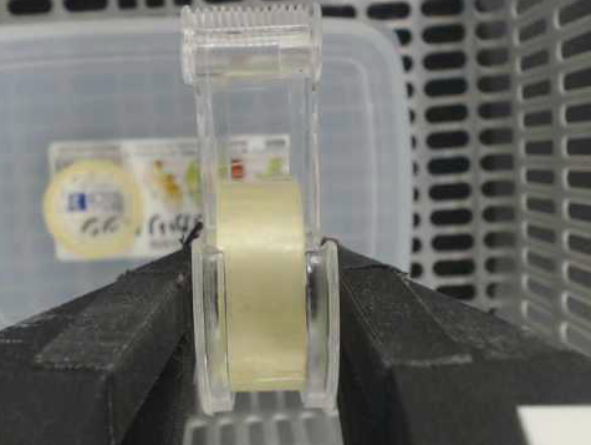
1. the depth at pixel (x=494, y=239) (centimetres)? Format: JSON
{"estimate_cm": 45.6}
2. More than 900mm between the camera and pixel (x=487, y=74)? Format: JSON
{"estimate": false}
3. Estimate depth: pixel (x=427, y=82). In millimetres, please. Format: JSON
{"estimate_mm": 446}
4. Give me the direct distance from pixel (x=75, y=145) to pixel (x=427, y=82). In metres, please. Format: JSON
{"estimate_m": 0.201}
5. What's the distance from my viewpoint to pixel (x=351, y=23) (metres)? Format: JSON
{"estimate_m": 0.355}
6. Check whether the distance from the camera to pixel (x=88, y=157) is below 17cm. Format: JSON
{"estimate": false}
